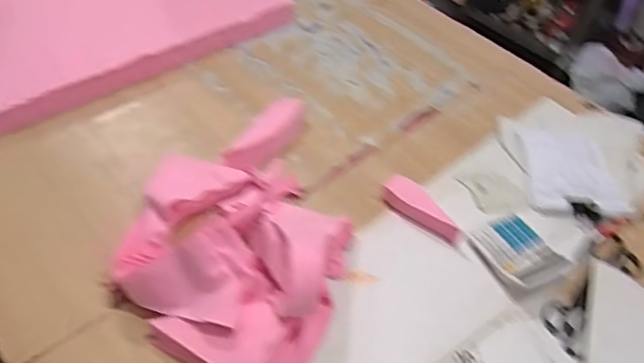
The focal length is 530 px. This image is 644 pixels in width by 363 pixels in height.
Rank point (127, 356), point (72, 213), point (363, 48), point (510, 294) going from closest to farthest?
point (127, 356), point (510, 294), point (72, 213), point (363, 48)

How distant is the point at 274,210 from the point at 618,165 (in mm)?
733

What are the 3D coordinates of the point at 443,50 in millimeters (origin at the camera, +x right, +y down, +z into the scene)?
(317, -341, 1366)

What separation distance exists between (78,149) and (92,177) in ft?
0.25

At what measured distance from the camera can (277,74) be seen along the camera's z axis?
1235 mm

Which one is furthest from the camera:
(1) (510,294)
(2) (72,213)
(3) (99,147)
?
(3) (99,147)

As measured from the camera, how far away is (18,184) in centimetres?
98.9

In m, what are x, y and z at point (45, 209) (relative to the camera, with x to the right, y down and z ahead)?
(-0.487, 0.049, 0.968)

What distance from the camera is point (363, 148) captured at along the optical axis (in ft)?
3.52

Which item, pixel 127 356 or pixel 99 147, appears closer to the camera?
pixel 127 356

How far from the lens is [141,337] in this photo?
2.562 feet

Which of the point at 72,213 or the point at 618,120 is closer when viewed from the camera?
the point at 72,213

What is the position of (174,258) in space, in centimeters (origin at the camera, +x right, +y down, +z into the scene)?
(-20.7, 10.8, 76.6)

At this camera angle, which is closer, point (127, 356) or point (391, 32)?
point (127, 356)

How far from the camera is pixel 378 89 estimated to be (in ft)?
3.96

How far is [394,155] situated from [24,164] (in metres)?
0.70

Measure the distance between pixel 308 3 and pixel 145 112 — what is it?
0.55 metres

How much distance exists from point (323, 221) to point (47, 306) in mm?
446

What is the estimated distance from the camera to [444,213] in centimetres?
93.3

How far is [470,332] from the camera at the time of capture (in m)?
0.82

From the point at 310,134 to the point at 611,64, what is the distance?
1.81 meters

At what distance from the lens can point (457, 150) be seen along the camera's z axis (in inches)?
43.15

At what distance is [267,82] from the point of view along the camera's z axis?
1218 mm
